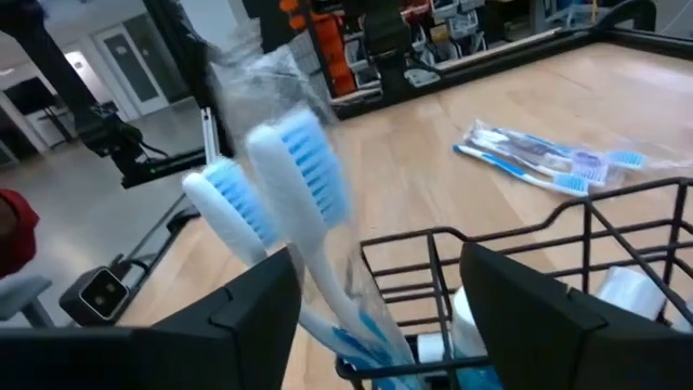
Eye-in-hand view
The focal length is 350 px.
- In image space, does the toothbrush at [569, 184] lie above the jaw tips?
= yes
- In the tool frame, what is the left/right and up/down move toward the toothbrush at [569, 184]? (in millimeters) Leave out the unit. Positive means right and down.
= 186, 43
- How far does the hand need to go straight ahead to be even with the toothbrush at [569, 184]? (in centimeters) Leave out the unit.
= 19.7
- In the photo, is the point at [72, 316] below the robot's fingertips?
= yes
